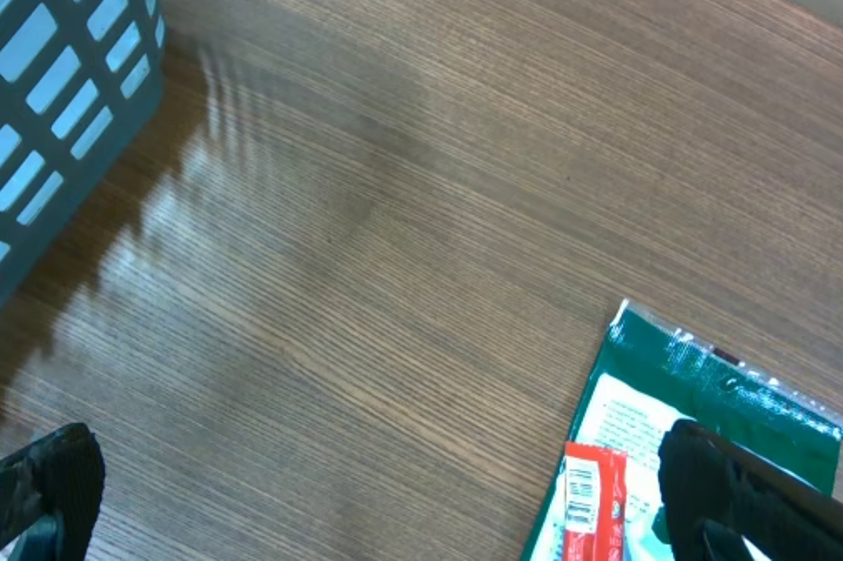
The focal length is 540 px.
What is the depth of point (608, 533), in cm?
26.7
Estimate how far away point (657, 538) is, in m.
0.270
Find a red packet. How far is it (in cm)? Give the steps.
Pixel: (595, 488)
Edges: (566, 501), (626, 502)
Size in pixels = sqrt((626 - 566)**2 + (502 - 501)**2) = 60 px
Actual size ~ 3.1 cm
Distance = focal length * actual size / size in pixels = 540 * 3.1 / 60 = 27.9 cm
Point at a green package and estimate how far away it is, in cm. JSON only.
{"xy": [667, 378], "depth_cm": 29.3}
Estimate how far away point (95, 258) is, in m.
0.282
